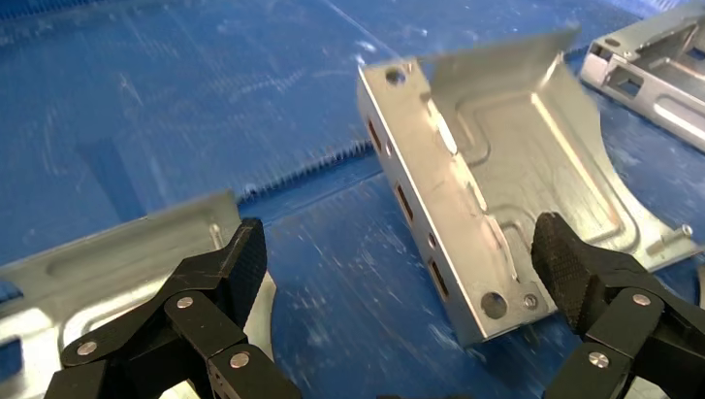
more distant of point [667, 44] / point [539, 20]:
point [539, 20]
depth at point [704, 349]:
9.0 centimeters
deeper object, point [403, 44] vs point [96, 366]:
point [403, 44]
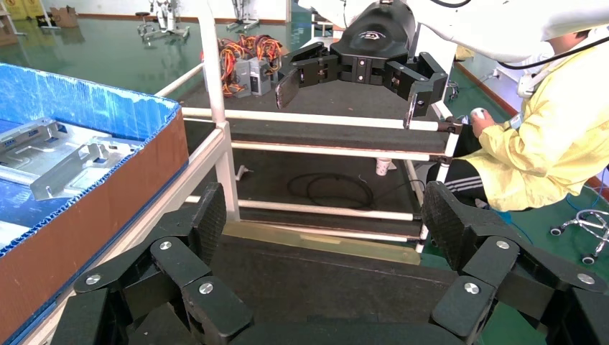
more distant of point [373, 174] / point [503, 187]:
point [373, 174]
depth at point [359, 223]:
139.5 centimeters
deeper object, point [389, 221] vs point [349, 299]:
point [389, 221]
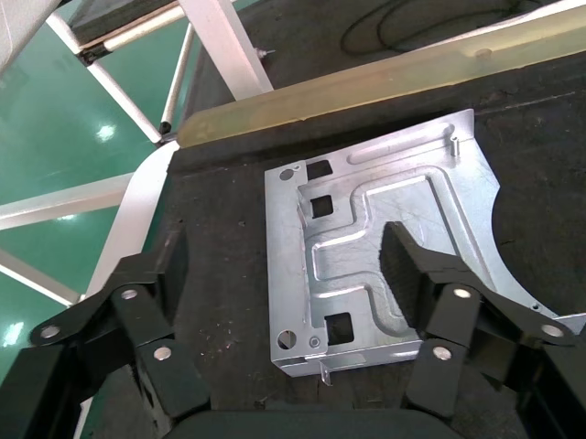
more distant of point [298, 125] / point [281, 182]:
point [298, 125]
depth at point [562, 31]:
25.3 centimeters
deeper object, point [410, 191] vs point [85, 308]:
point [410, 191]
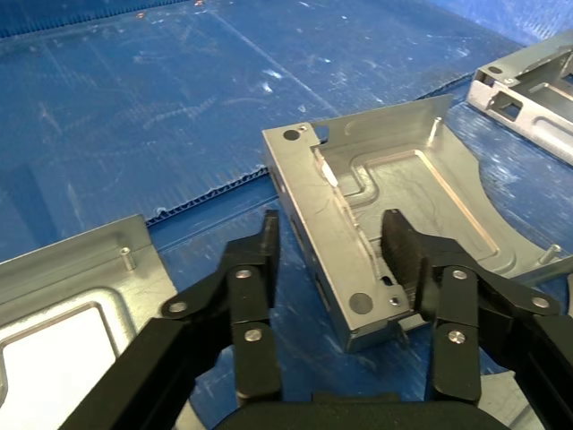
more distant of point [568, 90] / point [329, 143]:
point [568, 90]
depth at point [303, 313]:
17.3 centimeters
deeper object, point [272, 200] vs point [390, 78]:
point [390, 78]
